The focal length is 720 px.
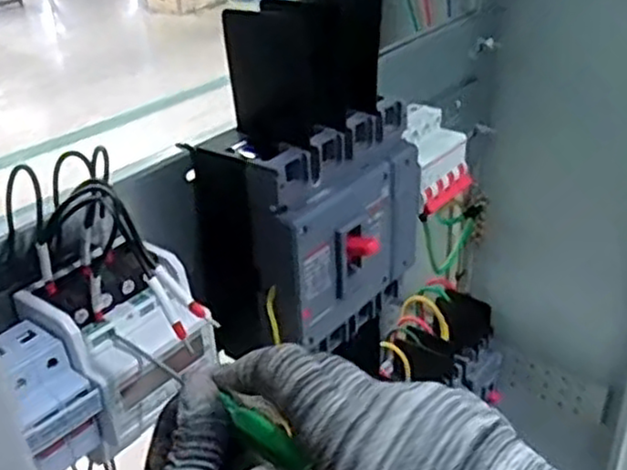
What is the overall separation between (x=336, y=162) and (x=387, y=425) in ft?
0.737

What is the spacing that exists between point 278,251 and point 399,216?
0.115 m

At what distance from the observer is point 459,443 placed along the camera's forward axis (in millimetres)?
260

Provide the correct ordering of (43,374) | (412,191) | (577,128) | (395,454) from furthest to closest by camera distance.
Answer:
(577,128) > (412,191) > (43,374) > (395,454)

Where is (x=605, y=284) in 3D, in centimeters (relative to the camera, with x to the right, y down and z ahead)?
(32.7, 5.6, 82.6)

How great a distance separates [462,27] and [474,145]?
0.494ft

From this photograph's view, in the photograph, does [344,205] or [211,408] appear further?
[344,205]

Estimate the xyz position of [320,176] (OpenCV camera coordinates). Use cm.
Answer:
(0.4, -3.6, 44.3)

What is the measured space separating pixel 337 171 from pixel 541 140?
403 millimetres

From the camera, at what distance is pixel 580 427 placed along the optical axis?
870mm

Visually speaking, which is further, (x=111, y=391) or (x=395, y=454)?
(x=111, y=391)

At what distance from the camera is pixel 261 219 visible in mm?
432

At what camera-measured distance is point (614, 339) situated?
843 millimetres

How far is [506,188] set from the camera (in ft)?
2.736

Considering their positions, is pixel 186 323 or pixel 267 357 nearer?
pixel 267 357

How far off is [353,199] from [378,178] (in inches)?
1.25

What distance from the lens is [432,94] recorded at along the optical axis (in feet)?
2.462

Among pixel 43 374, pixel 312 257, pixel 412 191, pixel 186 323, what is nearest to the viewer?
pixel 186 323

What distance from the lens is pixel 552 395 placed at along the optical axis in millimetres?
873

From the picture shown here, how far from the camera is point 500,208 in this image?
33.38 inches

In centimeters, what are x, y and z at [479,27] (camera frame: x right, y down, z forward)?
(16.6, -20.7, 73.0)

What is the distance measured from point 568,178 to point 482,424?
0.571m

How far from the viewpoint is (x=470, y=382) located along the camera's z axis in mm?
779
